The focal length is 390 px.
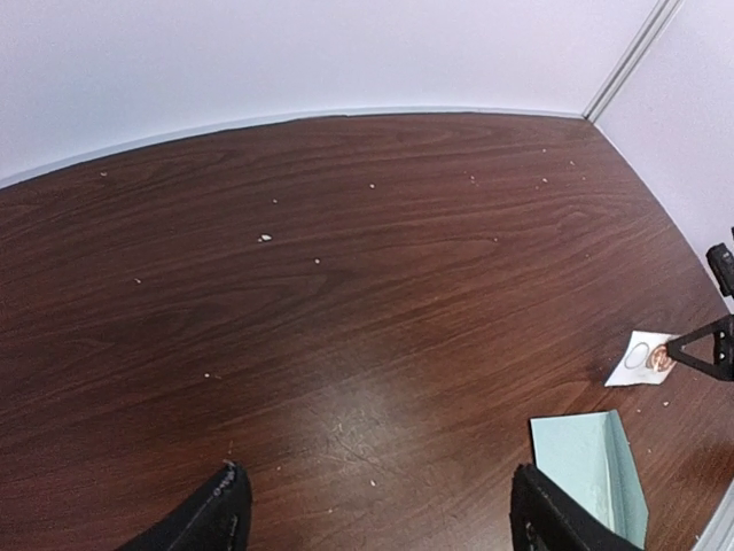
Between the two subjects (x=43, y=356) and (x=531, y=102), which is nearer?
(x=43, y=356)

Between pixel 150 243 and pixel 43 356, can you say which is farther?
pixel 150 243

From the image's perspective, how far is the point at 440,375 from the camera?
0.328 meters

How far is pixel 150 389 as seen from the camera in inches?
10.21

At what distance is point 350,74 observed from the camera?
460mm

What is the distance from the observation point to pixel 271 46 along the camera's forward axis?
37.8 cm

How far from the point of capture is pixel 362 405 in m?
0.299

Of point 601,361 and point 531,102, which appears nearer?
point 601,361

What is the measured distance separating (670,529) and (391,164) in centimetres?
55.3

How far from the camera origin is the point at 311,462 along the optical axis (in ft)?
0.873

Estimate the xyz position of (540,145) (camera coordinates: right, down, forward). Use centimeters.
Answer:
(27.5, -23.9, 58.2)

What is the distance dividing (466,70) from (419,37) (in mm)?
116

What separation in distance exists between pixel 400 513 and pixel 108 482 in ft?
0.736

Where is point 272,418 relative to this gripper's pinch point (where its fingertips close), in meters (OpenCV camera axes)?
(-0.081, 0.047, 0.183)

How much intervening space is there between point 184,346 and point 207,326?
26 mm

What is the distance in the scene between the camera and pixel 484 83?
1.865 feet

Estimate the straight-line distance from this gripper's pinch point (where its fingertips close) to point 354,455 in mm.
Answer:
200

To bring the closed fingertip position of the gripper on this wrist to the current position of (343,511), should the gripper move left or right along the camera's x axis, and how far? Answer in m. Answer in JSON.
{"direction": "left", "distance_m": 0.026}

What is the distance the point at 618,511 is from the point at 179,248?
0.502 metres

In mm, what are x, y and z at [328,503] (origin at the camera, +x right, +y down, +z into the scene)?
(-36, 159, 253)

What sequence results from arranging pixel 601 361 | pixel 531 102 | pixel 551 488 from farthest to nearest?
pixel 531 102 > pixel 601 361 > pixel 551 488

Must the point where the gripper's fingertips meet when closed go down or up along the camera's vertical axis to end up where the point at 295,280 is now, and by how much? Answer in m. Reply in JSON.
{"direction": "up", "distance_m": 0.059}

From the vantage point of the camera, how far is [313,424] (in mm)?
282

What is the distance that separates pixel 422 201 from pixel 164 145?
31.3 centimetres

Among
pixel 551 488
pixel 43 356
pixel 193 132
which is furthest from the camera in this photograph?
pixel 193 132

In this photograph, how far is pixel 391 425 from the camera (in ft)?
0.971

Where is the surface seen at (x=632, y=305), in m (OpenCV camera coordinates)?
(0.344, 0.025, 0.443)
